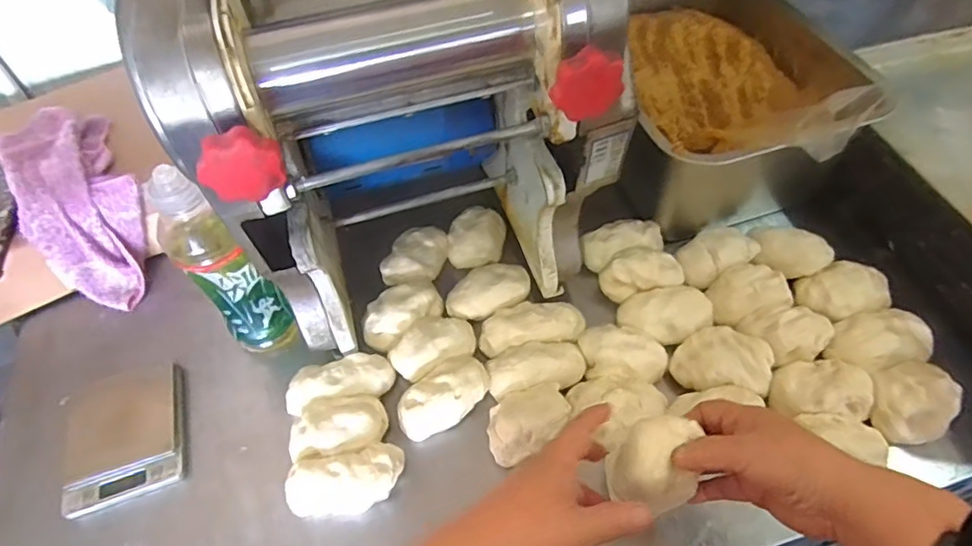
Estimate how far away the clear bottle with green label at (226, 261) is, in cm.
52.8
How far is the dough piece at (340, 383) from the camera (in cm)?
55.5
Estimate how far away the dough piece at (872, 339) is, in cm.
54.5
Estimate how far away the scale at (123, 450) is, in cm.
54.5
